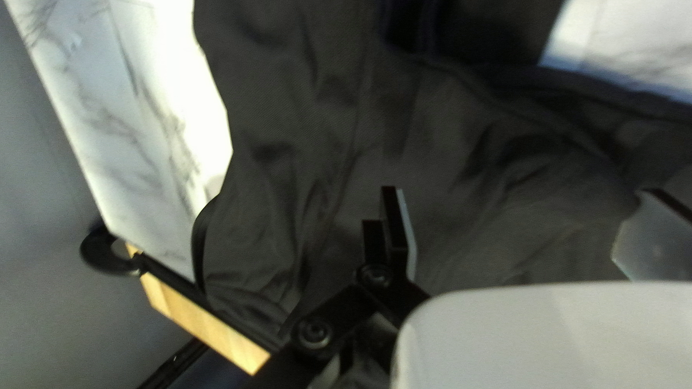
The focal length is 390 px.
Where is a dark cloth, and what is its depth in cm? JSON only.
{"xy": [361, 115], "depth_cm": 19.3}
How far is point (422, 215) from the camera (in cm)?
19.9
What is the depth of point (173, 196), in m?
0.377
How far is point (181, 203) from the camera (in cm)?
37.5
